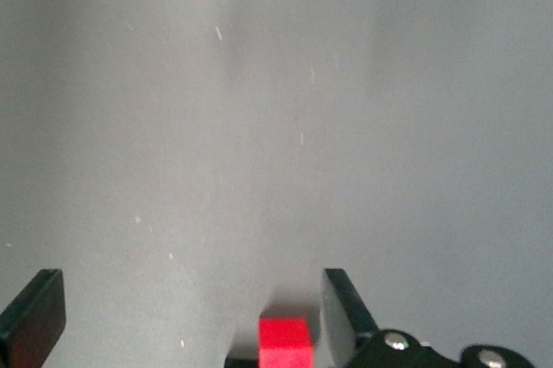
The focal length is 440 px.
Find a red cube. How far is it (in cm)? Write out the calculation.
Location: (284, 337)
Edge pixels: (259, 357), (312, 357)
Size in pixels = 312 - 259 = 53 px
Actual size ≈ 3.6 cm
Depth = focal length * actual size / size in pixels = 440 * 3.6 / 53 = 29.9 cm
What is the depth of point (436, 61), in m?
0.288
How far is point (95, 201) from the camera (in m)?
0.326
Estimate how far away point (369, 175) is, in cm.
30.4
